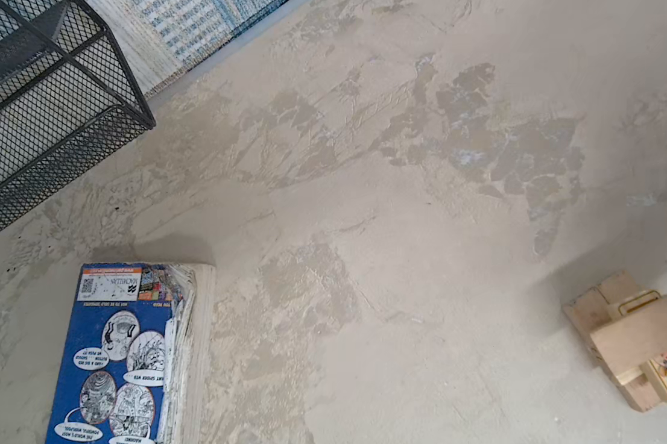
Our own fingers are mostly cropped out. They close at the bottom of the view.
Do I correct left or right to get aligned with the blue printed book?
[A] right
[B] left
[B]
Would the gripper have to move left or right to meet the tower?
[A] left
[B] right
[B]
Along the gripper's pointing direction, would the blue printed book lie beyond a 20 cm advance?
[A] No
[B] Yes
[A]
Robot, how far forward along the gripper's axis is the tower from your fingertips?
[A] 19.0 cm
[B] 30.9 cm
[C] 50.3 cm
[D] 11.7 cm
[D]
